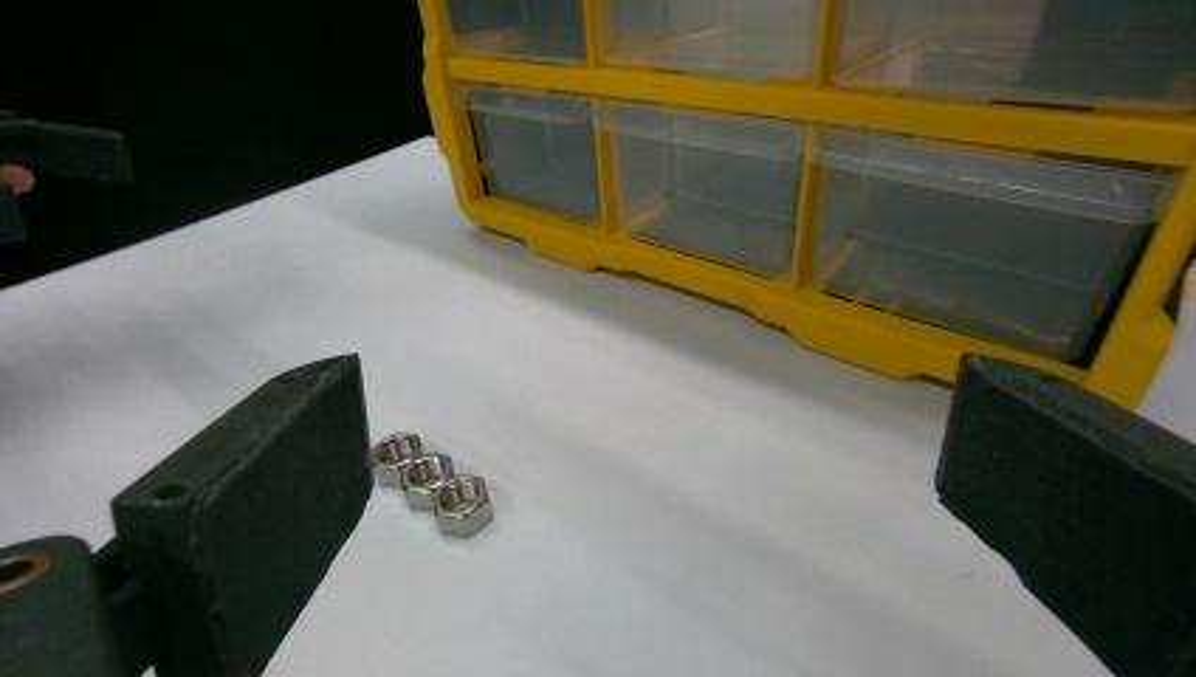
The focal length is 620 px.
### Judging by the image, how wide do you think the steel nut located at (x=464, y=500) is in centimeters? Number only.
2.3

### i need the depth for the silver hex nut located at (x=401, y=447)
Answer in centimeters. Number only.
26.3

